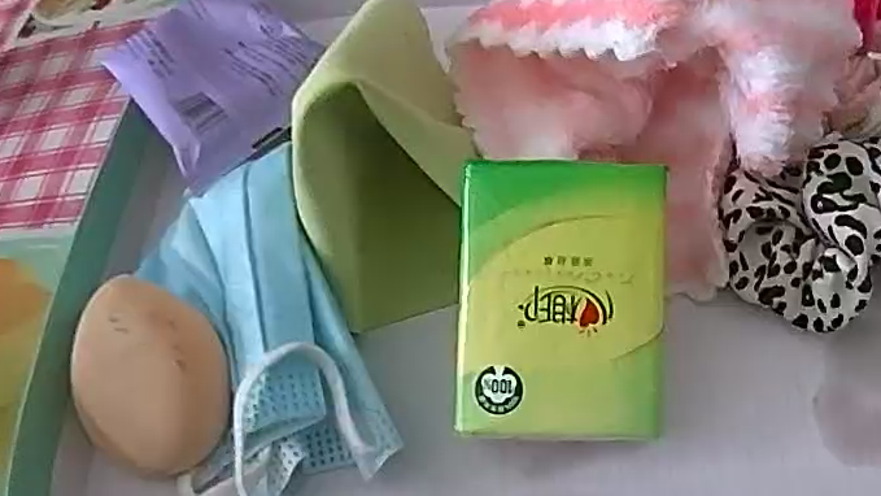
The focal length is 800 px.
- If you edit the photo so the purple packet at x=219, y=68 and the green tissue pack trade places, would the green tissue pack then be on the left or right of the purple packet at x=219, y=68?
a: left
b: right
- a
- When passing the purple packet at x=219, y=68 over to the green tissue pack, does the object travel leftward in the photo?
a: no
b: yes
- a
- Trimming the image upward from its lower edge, which of the green tissue pack or the purple packet at x=219, y=68 is the last to be trimmed off?
a: the purple packet
b: the green tissue pack
- a
